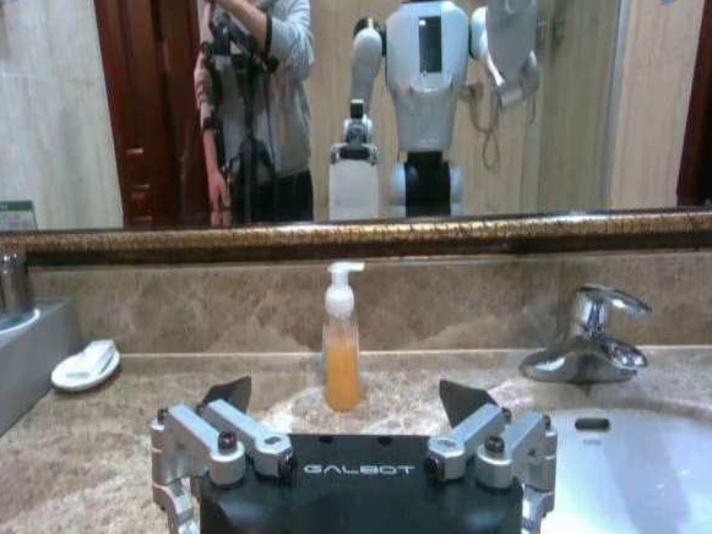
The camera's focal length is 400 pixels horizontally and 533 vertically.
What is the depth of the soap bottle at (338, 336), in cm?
48.9
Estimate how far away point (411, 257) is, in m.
0.582
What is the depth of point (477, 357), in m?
0.583
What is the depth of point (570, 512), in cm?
35.6
